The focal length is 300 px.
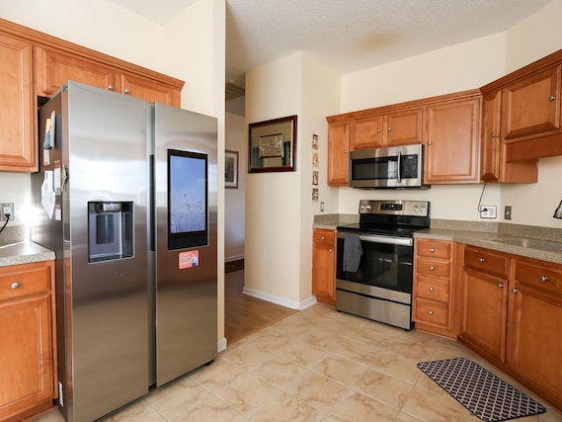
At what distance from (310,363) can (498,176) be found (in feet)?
7.20

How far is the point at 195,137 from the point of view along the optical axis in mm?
1995

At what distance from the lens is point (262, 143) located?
3691mm

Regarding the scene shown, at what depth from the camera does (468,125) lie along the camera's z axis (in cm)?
286

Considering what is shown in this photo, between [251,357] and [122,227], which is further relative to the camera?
[251,357]

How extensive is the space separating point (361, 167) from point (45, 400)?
3313 mm

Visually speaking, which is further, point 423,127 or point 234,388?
point 423,127

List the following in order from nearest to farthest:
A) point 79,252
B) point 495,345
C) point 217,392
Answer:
point 79,252 → point 217,392 → point 495,345

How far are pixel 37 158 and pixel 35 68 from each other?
0.55 m

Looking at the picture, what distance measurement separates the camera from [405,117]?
3.20 m

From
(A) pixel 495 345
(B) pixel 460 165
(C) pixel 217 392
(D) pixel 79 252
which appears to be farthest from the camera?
(B) pixel 460 165

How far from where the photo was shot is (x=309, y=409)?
1827 mm

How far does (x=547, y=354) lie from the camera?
6.24 ft

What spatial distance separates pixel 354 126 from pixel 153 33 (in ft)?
7.47

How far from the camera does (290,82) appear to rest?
3.43 metres

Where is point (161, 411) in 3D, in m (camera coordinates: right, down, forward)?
(-0.70, 1.18, 1.75)

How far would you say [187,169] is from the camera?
196cm

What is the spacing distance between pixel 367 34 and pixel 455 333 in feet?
9.48

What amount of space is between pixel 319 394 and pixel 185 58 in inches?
108

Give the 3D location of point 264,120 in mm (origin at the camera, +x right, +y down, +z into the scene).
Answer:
(-207, -1105, 3678)

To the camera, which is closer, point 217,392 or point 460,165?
point 217,392

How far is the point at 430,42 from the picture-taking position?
312cm

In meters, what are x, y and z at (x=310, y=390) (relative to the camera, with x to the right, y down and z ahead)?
(0.19, 1.18, 2.00)
